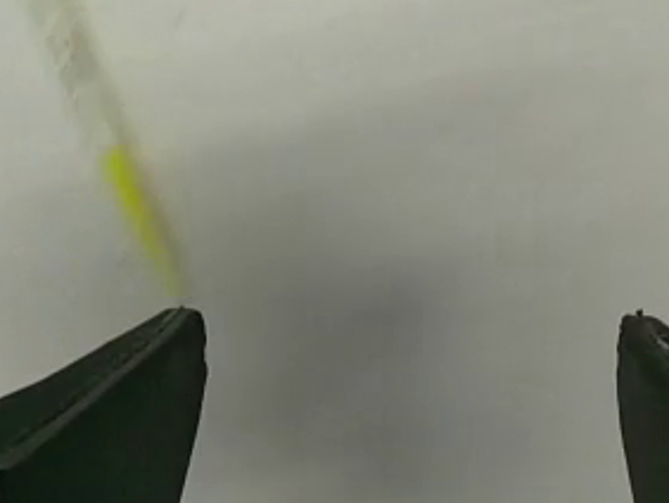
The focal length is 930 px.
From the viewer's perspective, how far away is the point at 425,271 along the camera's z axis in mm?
267

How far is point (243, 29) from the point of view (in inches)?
9.58

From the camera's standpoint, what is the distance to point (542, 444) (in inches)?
11.31

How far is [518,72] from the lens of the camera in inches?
9.78

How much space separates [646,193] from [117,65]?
0.149m

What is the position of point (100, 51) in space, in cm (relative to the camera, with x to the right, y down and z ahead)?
(-5.9, -5.1, 24.5)

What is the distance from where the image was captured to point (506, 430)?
0.285m

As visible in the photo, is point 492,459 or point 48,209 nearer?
point 48,209

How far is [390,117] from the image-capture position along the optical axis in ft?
0.826

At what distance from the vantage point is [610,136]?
0.255 m

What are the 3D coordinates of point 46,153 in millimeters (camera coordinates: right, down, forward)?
(-75, -26, 253)

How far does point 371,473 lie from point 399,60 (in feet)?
0.414

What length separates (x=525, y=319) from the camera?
27.3 centimetres

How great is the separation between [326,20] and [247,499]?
0.146 metres

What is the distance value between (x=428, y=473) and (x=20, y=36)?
17.0 centimetres

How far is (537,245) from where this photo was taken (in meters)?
0.265

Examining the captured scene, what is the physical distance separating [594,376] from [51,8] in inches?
7.26

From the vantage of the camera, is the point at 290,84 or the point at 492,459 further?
the point at 492,459

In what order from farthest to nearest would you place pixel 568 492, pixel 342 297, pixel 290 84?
pixel 568 492, pixel 342 297, pixel 290 84

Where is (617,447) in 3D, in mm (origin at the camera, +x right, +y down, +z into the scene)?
(90, 62, 289)

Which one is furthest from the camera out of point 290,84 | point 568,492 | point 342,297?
point 568,492

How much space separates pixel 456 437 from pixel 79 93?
0.147 meters
